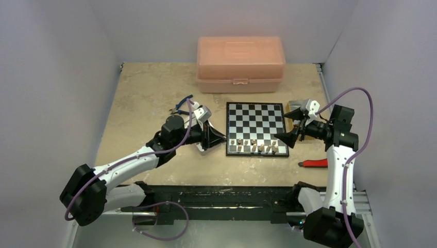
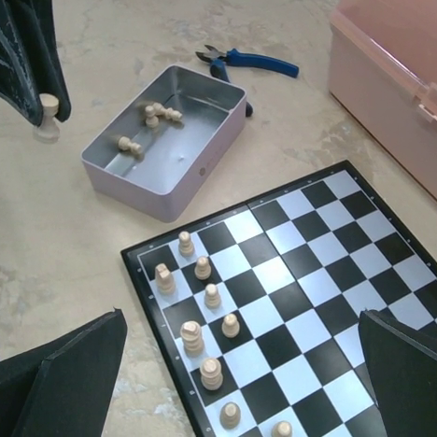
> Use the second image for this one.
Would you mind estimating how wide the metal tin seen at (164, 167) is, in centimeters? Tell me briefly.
13.2 centimetres wide.
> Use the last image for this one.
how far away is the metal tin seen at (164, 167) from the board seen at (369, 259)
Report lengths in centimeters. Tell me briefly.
About 26.0 centimetres apart.
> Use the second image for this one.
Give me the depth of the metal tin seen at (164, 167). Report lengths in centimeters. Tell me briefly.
Estimated at 49.2 centimetres.
